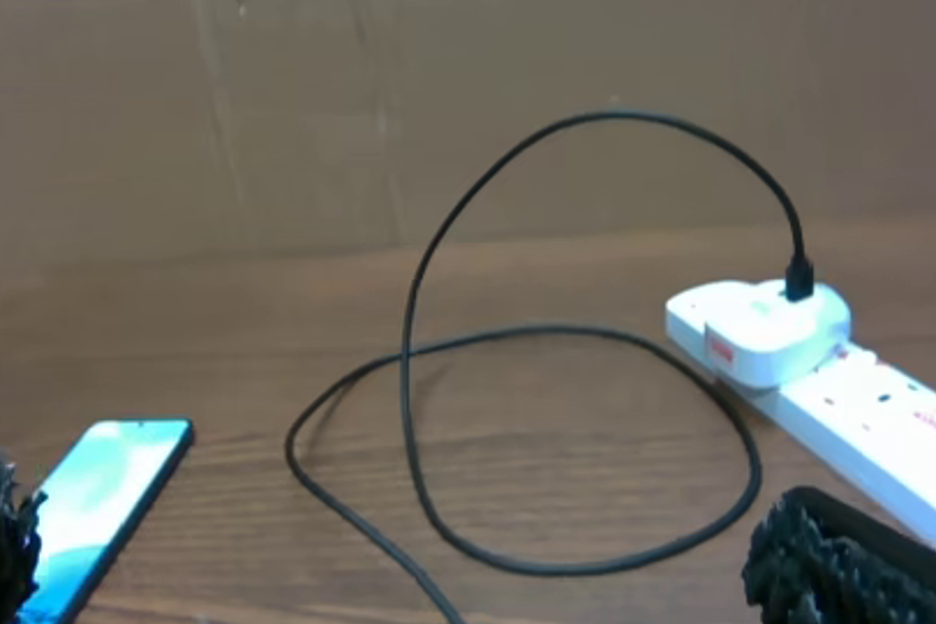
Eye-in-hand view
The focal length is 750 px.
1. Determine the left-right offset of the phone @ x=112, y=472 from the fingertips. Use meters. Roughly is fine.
left 0.18
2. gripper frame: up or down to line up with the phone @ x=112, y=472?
down
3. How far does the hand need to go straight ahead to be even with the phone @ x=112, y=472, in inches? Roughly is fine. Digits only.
11
